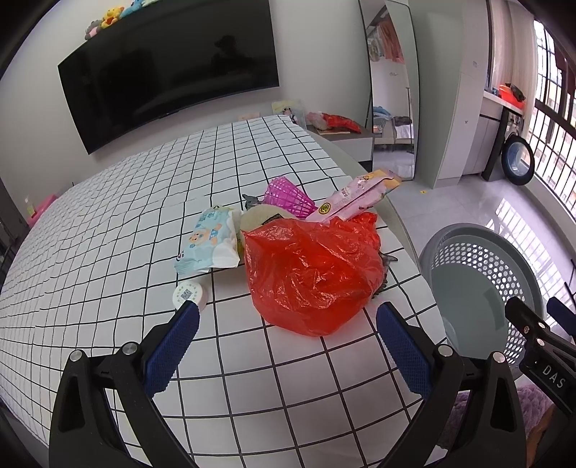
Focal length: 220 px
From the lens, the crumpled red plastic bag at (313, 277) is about 5 inches away.
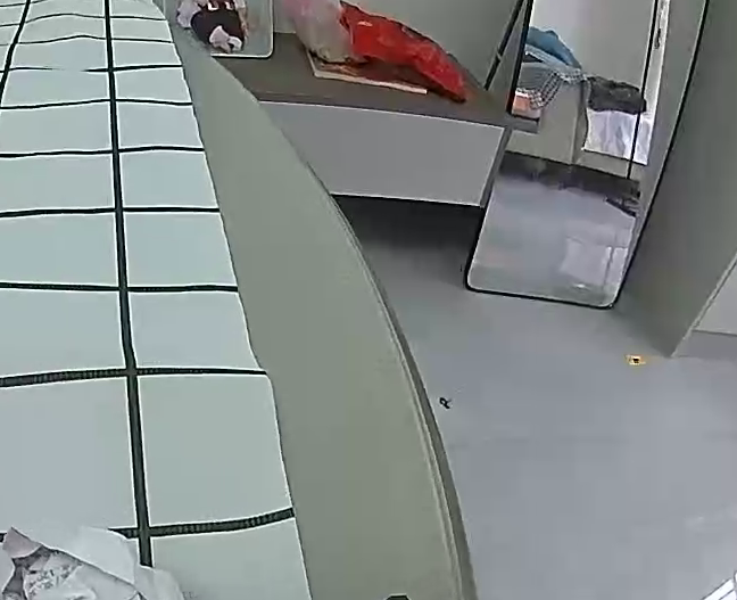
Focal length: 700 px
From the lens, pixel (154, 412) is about 6 inches away.
